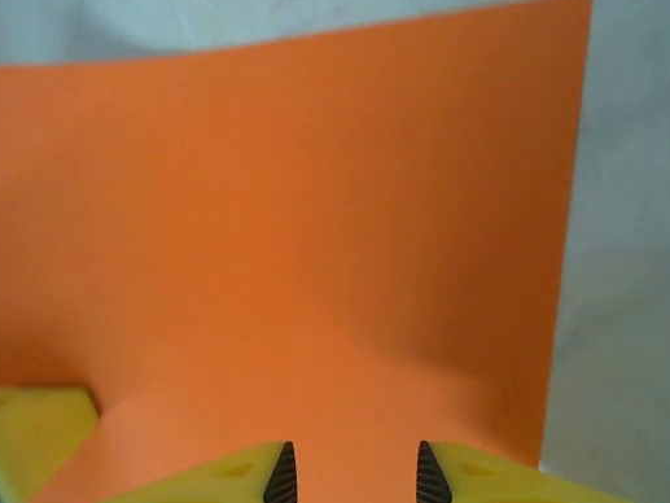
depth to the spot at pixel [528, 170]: 8 centimeters
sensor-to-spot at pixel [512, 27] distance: 8 centimeters
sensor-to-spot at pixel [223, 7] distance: 13 centimeters
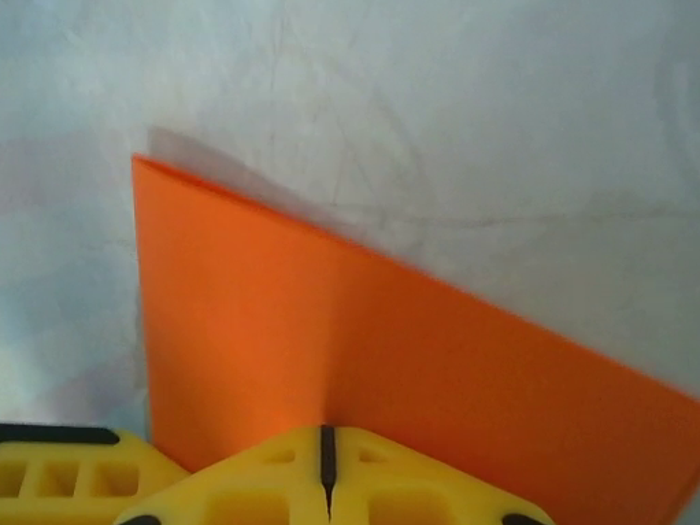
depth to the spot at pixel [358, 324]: 8 centimeters
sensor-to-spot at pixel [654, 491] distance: 6 centimeters
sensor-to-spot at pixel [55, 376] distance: 16 centimeters
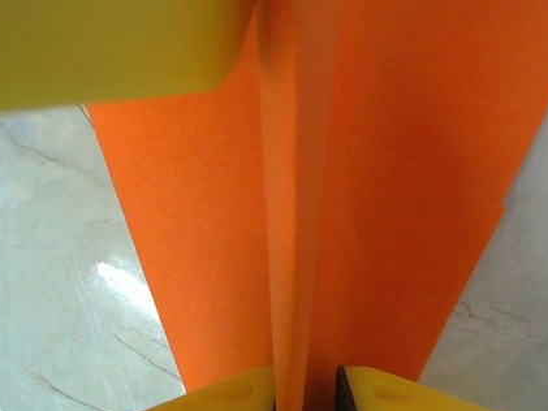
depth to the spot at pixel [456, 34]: 8 centimeters
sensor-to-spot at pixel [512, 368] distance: 8 centimeters
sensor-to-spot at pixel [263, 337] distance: 10 centimeters
